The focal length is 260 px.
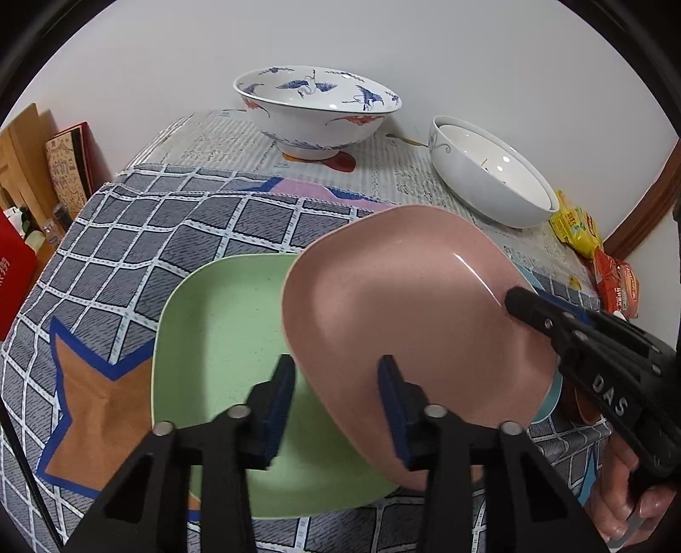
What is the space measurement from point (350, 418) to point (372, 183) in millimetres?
227

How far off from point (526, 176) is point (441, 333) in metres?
0.332

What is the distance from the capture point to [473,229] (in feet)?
0.484

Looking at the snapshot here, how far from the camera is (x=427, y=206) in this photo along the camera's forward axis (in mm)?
151

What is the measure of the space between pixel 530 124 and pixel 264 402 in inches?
19.58

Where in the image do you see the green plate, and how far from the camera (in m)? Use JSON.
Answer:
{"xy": [221, 340], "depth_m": 0.142}

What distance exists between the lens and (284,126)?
7.54 inches

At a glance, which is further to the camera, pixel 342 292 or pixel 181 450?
pixel 342 292

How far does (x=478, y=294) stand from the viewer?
0.147 meters

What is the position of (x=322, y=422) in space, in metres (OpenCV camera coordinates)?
(-0.007, 0.067, 0.128)

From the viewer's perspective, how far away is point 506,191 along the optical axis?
199 millimetres

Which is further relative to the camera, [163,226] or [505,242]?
[505,242]

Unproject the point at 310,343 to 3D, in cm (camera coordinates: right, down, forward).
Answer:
(-1.1, 2.1, 11.5)

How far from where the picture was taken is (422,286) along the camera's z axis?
14.6 cm

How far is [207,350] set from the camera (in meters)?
0.138

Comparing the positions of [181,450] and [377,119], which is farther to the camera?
[377,119]

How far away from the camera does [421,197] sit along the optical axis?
0.259m
